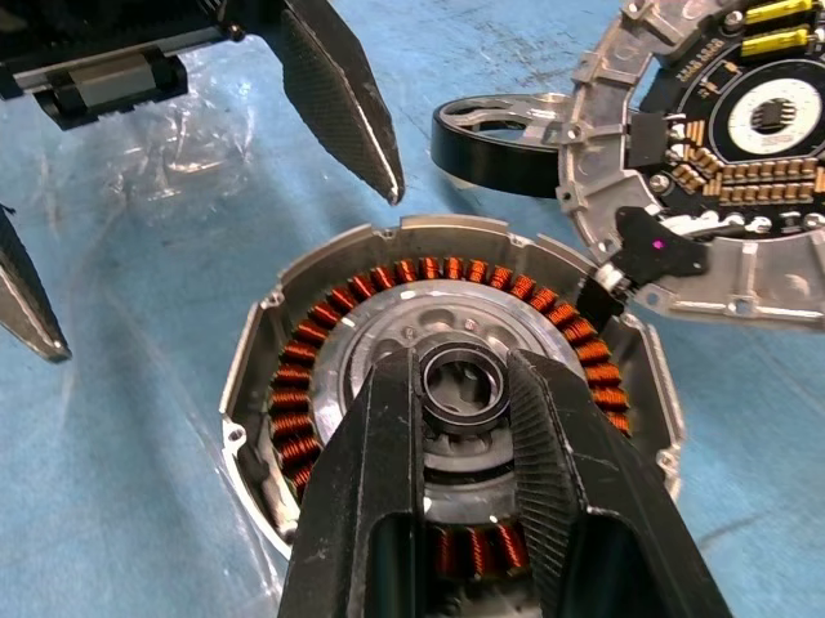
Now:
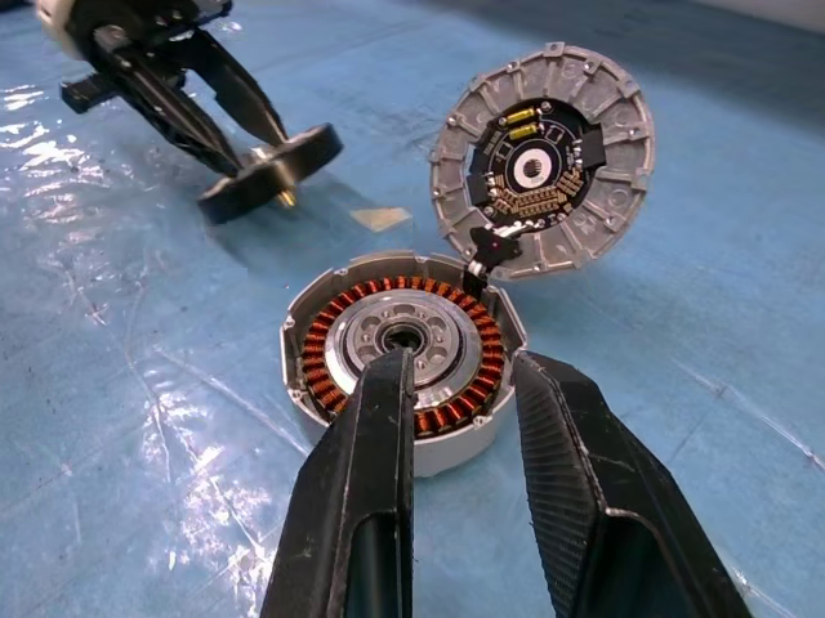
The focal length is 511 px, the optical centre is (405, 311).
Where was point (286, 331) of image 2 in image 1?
[266, 311]
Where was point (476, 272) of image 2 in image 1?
[609, 284]
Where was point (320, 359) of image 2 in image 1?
[304, 376]
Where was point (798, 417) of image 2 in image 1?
out of view
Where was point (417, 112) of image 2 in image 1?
[553, 41]
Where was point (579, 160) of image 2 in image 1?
out of view
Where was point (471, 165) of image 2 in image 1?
[645, 97]
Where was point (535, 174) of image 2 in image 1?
[776, 129]
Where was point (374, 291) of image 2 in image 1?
[429, 276]
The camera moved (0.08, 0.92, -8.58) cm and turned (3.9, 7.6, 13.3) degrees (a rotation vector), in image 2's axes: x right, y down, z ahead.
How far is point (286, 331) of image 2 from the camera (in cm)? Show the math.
Match in image 1: (266, 311)
Lens distortion: small
With the camera's turn undone = (266, 311) rotated by (-3.9, -7.6, -13.3) degrees = (198, 388)
Parallax in x = 198 - 286 = -88 px
Pixels from centre = 198 - 405 = -207 px
Depth = (focal length * move right - pixels from centre * move ahead) / parallax = (511 * 0.08 - (-207) * (-8.58)) / (-88) = (40.88 - 1776.06) / (-88) = -1735.18 / (-88) = 19.7 cm
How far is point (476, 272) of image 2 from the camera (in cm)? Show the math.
Match in image 1: (609, 284)
Lens distortion: small
With the camera's turn undone = (609, 284) rotated by (-3.9, -7.6, -13.3) degrees = (527, 282)
Parallax in x = 527 - 476 = 51 px
Pixels from centre = 527 - 405 = 122 px
Depth = (focal length * move right - pixels from centre * move ahead) / parallax = (511 * 0.08 - 122 * (-8.58)) / 51 = (40.88 - (-1046.76)) / 51 = 1087.64 / 51 = 21.3 cm
